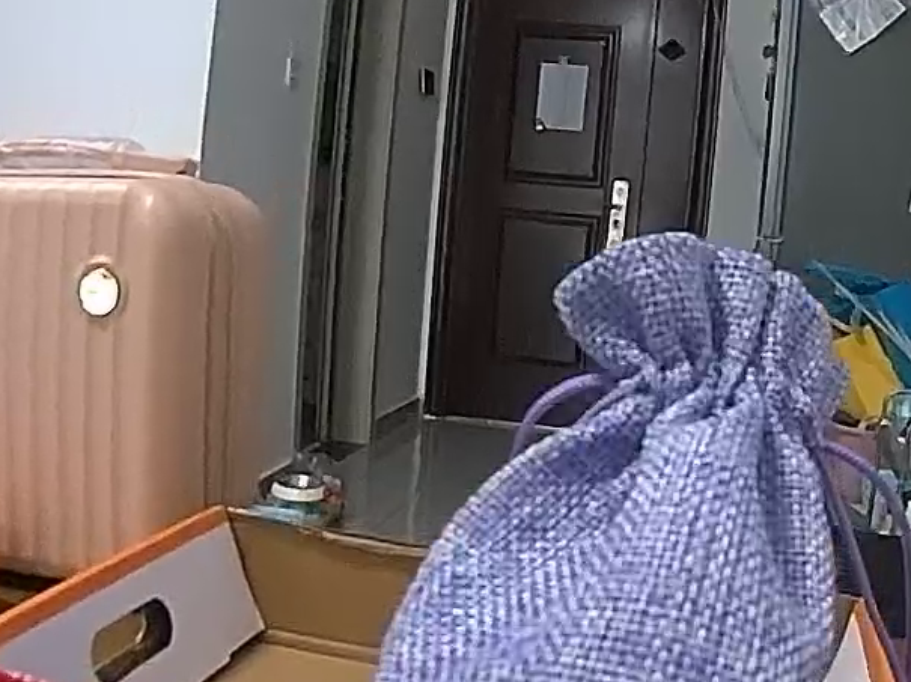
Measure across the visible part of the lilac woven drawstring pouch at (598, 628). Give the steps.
Physical span ≈ 5.2 cm
Opposite edges: (393, 622), (832, 635)
Apparent span = √((832 - 393)² + (635 - 622)²) = 439 px
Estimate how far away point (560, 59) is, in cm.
468.6
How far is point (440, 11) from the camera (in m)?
4.55
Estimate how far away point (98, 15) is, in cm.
266.5
